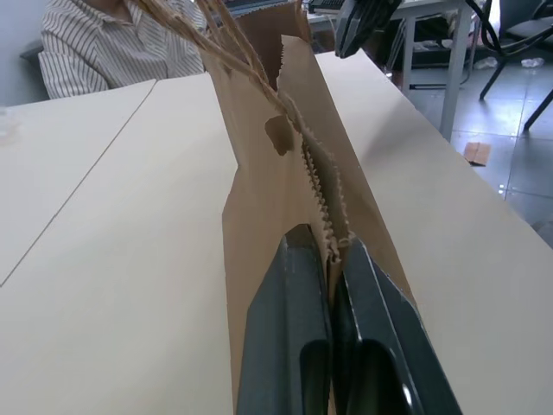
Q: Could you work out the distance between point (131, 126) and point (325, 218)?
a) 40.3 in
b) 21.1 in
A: b) 21.1 in
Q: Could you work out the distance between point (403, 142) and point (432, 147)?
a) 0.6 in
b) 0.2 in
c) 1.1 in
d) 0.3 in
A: c) 1.1 in
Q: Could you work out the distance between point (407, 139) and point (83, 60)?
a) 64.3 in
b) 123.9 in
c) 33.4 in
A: c) 33.4 in
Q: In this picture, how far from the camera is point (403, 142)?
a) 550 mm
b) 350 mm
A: b) 350 mm
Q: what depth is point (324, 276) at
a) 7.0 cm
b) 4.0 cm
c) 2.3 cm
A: a) 7.0 cm
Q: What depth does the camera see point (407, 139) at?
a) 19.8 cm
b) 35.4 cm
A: b) 35.4 cm
